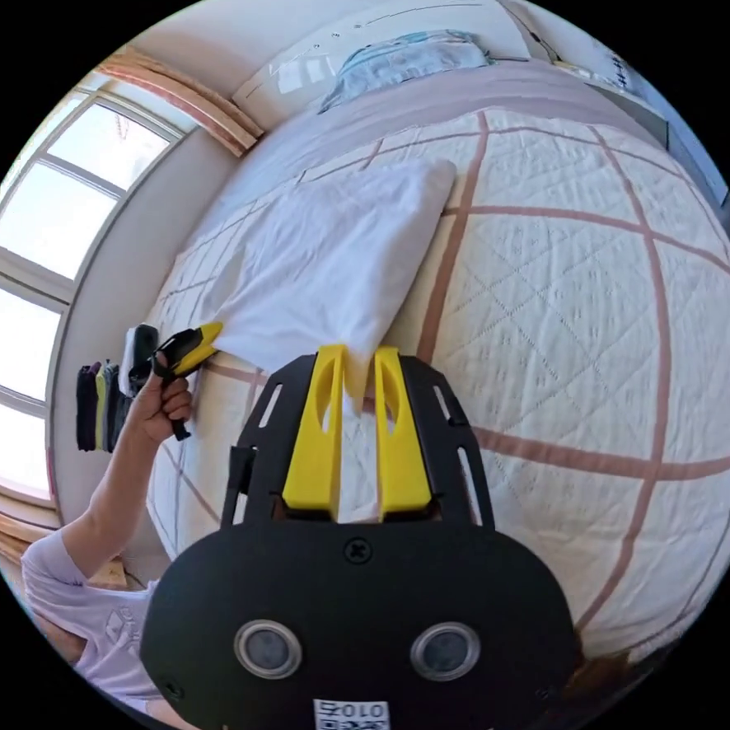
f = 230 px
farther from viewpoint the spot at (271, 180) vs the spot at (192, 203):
spot at (192, 203)
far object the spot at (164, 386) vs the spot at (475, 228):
spot at (164, 386)
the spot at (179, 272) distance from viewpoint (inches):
29.7
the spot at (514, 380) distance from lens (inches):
5.0
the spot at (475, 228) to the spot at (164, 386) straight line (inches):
16.8
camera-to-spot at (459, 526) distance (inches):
1.8
